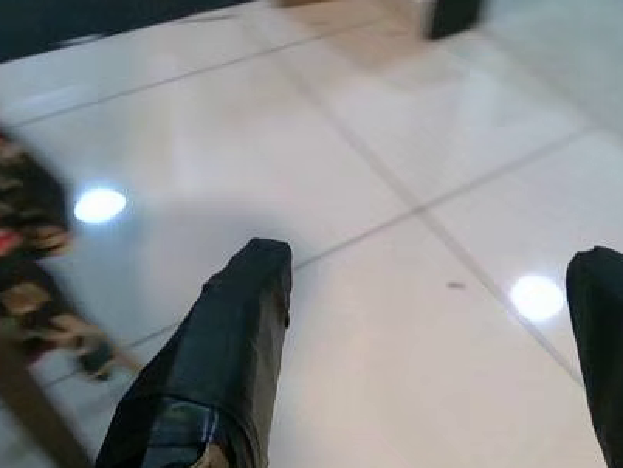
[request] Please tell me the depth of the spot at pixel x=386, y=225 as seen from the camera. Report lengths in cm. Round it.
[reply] About 107 cm
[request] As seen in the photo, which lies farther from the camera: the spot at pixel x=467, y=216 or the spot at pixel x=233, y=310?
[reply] The spot at pixel x=467, y=216
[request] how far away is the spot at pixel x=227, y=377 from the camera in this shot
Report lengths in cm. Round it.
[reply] About 7 cm
